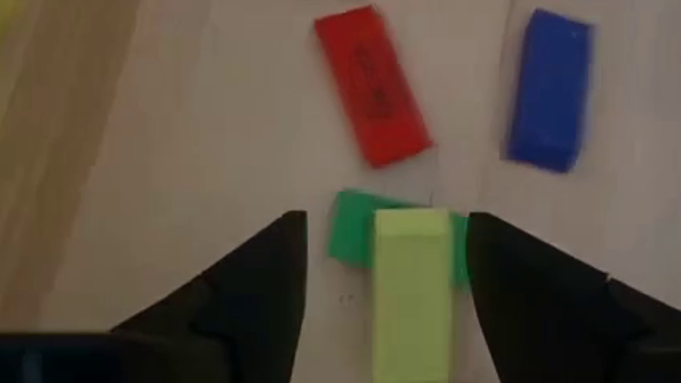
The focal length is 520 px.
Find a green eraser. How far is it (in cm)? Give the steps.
Pixel: (412, 229)
Edge pixels: (373, 301), (452, 301)
Size in the image = 452 - 373 = 79 px
True size ≈ 2.2 cm
Depth = focal length * true size / size in the image = 520 * 2.2 / 79 = 14.5 cm
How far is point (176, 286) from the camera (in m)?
0.139
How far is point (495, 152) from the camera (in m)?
0.159
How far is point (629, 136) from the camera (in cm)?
16.7
